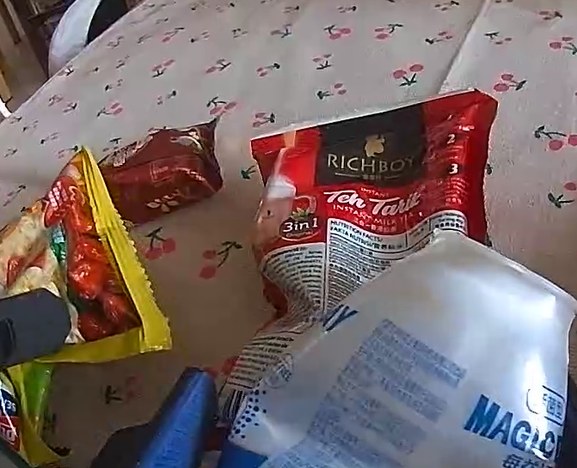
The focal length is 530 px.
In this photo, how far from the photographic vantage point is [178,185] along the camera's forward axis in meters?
0.195

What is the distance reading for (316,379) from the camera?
99 millimetres

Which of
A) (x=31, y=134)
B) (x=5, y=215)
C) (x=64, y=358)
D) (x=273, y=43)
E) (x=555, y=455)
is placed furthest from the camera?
(x=31, y=134)

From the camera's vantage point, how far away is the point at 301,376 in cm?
10.1

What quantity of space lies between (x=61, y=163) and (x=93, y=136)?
2.3 centimetres

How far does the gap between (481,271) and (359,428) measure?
0.038 metres

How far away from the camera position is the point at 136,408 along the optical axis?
0.496 ft

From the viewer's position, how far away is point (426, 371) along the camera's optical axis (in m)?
0.090

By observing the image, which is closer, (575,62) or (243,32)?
(575,62)

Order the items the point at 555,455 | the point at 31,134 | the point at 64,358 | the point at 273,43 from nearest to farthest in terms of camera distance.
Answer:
the point at 555,455
the point at 64,358
the point at 273,43
the point at 31,134

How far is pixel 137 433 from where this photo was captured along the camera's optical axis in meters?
0.091

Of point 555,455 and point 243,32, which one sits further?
point 243,32

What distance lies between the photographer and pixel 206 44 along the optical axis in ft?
1.011

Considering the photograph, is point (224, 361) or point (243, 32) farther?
point (243, 32)

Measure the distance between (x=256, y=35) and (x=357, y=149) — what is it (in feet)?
0.557

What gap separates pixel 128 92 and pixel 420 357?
261 mm

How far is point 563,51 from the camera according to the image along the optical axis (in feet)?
0.669

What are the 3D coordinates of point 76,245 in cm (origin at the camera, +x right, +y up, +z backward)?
(-6.3, -0.3, -14.9)

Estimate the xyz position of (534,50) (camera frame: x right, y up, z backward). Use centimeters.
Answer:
(10.8, 8.4, -21.0)

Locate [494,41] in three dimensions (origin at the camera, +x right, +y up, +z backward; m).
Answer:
(0.093, 0.091, -0.222)

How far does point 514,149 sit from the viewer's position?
0.173 meters

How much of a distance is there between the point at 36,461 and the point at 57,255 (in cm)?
6.0
